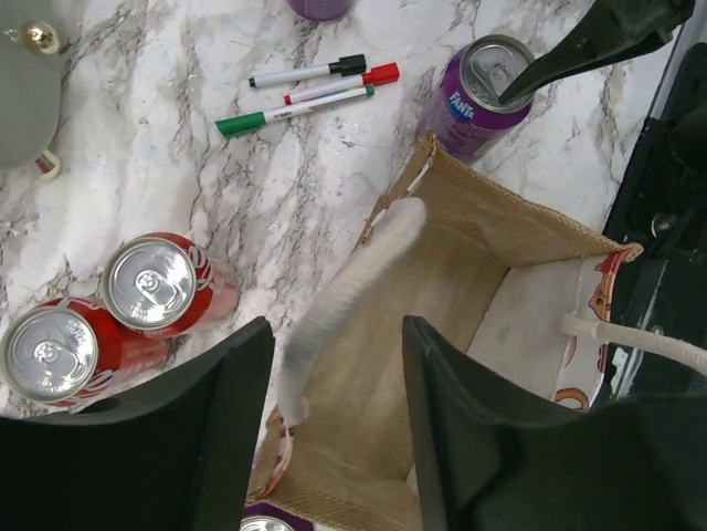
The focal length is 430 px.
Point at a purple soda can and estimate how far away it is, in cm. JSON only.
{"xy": [467, 118], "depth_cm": 29.1}
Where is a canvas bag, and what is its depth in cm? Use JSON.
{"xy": [343, 489], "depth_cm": 26.2}
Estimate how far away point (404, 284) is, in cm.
37.8
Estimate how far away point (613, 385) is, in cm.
38.8
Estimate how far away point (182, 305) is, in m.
0.25
